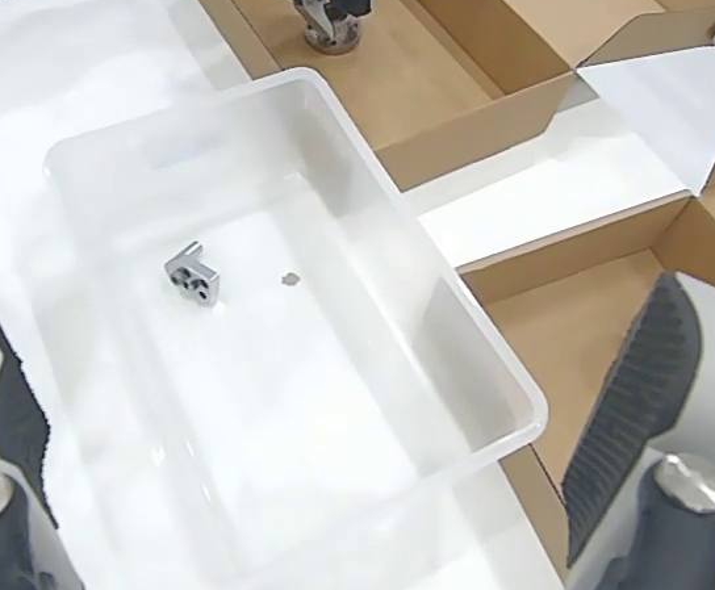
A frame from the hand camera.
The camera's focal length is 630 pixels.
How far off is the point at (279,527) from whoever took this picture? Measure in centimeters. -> Depth: 39.3 cm.
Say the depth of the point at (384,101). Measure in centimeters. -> 55.7 cm or so.
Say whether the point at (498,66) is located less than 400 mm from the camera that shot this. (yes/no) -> no
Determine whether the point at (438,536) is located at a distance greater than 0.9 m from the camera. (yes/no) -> no
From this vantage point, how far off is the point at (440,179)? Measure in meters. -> Approximately 0.522 m.
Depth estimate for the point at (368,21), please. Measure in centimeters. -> The camera is 60.4 cm from the point at (368,21).
